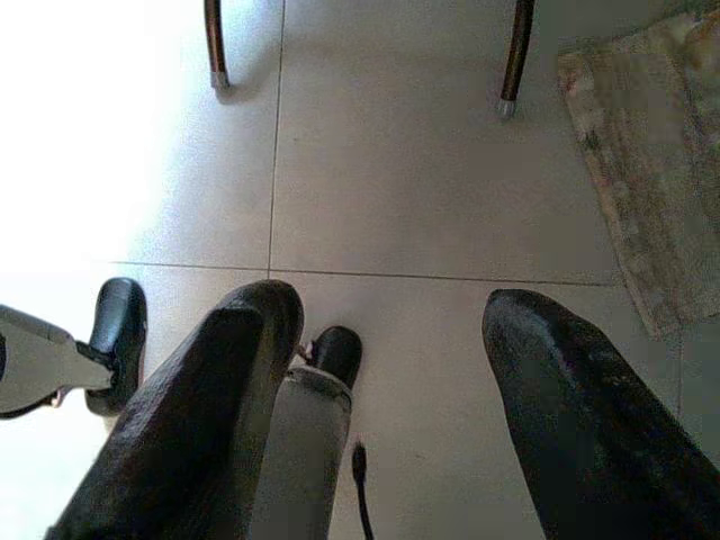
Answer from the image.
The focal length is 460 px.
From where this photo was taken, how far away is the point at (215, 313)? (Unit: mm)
76 mm
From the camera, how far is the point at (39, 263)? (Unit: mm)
668 mm
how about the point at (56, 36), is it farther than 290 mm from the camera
Yes
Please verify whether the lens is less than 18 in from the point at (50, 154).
No
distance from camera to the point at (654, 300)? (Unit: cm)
64.7 cm
